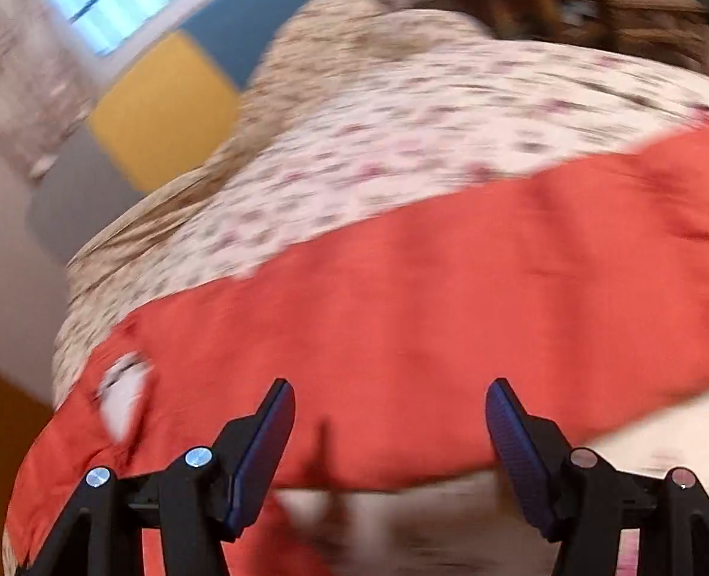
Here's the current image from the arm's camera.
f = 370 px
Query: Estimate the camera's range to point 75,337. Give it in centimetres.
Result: 71.1 cm.
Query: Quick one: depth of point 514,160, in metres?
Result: 0.231 m.
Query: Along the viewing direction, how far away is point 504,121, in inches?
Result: 10.3 in.
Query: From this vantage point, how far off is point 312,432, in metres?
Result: 0.161 m.
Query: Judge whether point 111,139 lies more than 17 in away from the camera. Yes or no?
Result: Yes.
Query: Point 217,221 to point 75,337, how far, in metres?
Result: 0.615 m.
